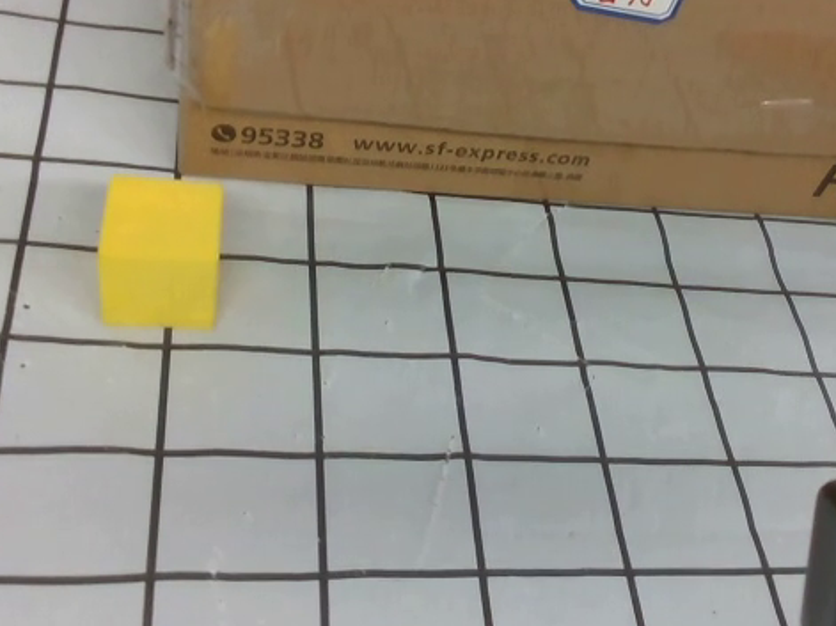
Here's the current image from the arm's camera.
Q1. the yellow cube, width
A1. 35mm.

